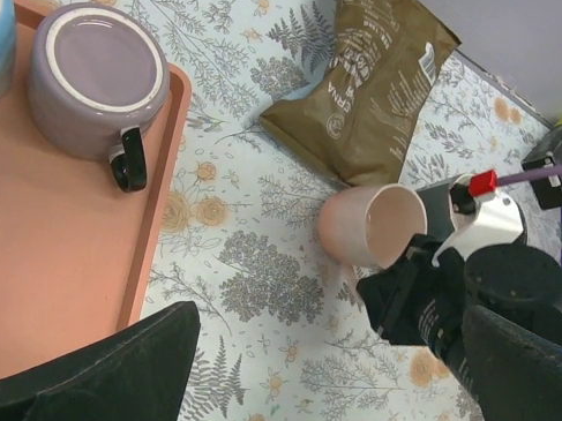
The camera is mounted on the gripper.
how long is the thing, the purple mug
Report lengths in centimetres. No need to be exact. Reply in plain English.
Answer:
Somewhere around 11cm.
